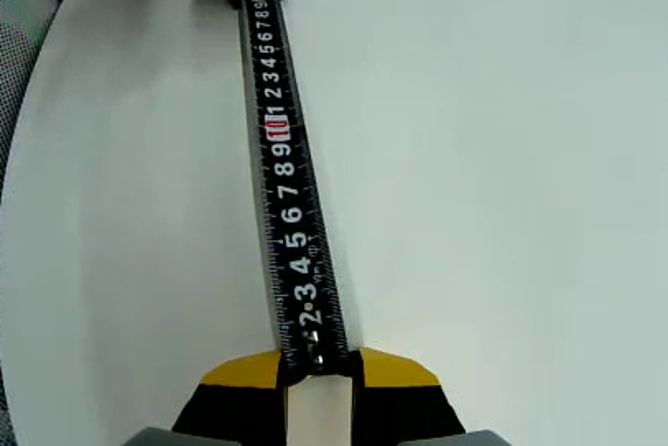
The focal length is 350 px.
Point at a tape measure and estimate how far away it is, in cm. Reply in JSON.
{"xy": [311, 334], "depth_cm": 10.9}
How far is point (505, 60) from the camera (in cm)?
17.5
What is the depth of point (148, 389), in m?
0.122
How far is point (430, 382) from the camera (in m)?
0.080
